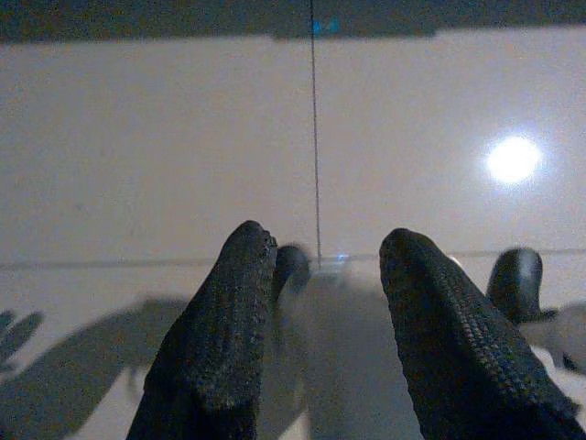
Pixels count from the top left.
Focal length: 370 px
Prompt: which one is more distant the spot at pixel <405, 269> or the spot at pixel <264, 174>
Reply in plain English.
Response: It would be the spot at pixel <264, 174>.

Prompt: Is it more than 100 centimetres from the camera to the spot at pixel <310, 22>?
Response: Nope.

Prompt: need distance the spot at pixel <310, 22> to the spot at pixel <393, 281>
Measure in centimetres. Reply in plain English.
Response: Close to 65.7 centimetres.

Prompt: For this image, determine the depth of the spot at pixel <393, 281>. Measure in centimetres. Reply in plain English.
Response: I'd say 9.5 centimetres.

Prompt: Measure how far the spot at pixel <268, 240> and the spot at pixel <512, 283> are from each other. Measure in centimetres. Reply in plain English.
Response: They're about 60.2 centimetres apart.

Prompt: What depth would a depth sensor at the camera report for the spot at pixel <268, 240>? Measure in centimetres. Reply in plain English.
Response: About 9.3 centimetres.

